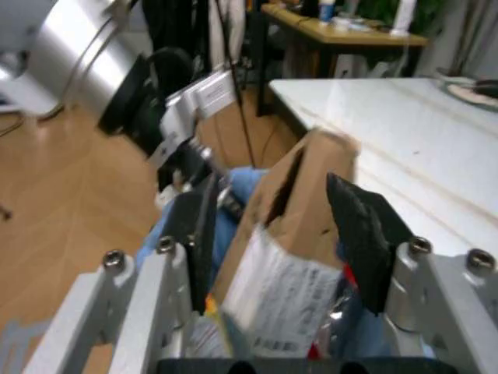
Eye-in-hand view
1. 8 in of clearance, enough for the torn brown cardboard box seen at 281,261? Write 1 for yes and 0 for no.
1
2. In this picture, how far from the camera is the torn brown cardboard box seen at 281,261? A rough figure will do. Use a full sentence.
From the viewpoint of this photo, the torn brown cardboard box seen at 281,261 is 20 cm away.
